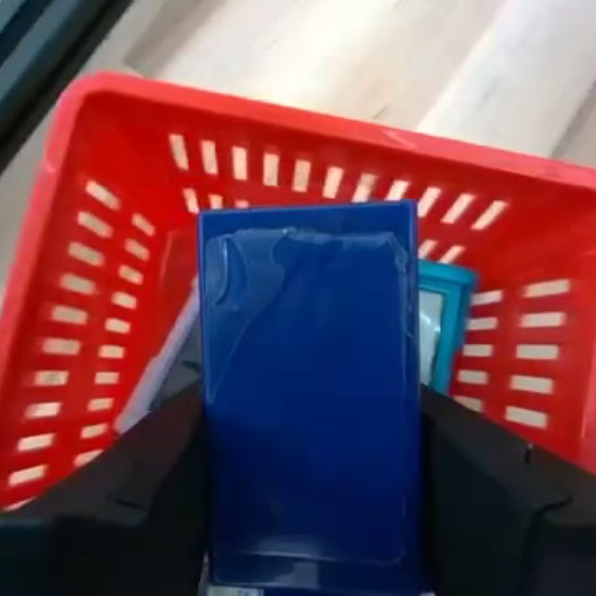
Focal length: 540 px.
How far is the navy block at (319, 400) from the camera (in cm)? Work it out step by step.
Real span ≈ 3.3 cm
Edges: (203, 403), (416, 398)
Span in pixels = √((416 - 203)² + (403 - 398)²) = 213 px
Depth = focal length · real span / span in pixels = 540 · 3.3 / 213 = 8.4 cm
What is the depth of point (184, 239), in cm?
15.7
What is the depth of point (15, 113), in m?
0.156
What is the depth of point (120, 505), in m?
0.059
